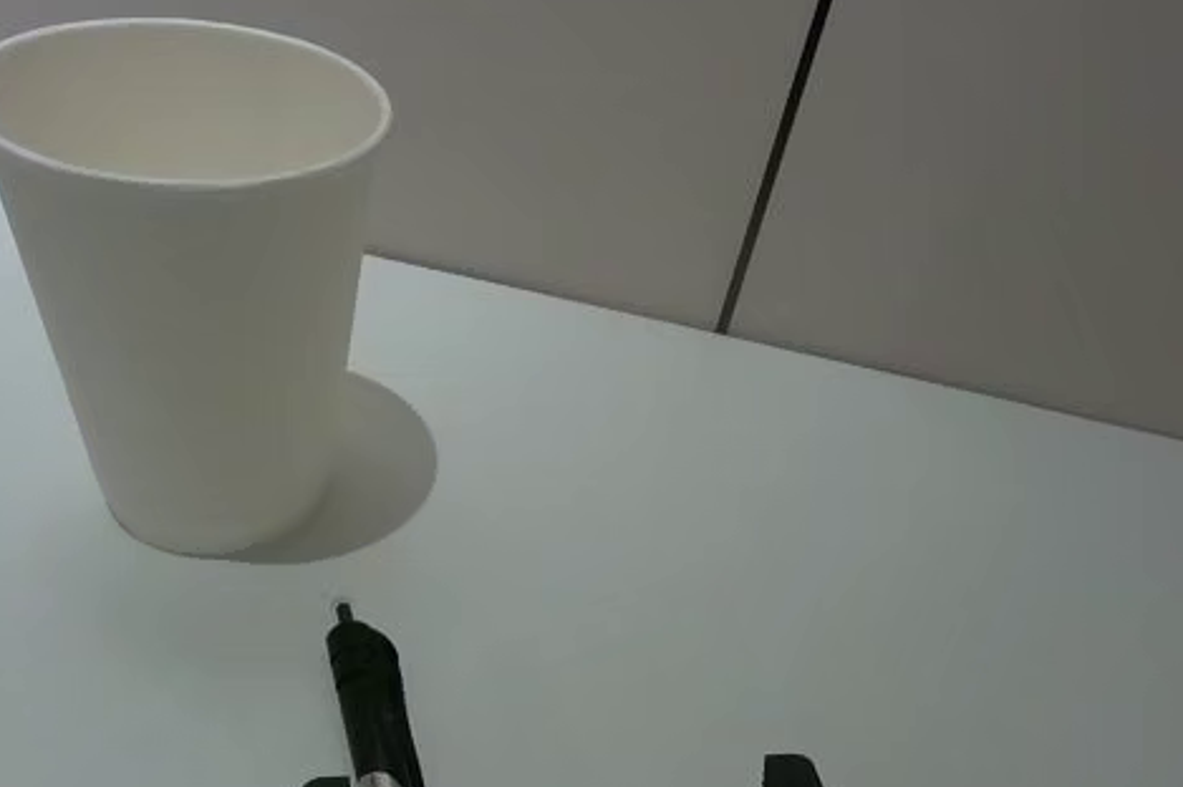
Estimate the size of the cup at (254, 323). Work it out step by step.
Physical size: about 13.0 cm
Edges: (141, 18), (320, 498)
Apparent size = sqrt((320 - 141)^2 + (498 - 18)^2) = 512 px
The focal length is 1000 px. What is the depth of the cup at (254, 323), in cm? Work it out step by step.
Depth = focal length * physical size / apparent size = 1000 * 13.0 / 512 = 25.4 cm
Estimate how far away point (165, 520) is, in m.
0.269
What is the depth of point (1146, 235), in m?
0.340
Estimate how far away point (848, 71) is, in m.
0.324
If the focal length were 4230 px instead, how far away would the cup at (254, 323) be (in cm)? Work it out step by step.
Depth = focal length * physical size / apparent size = 4230 * 13.0 / 512 = 107.4 cm
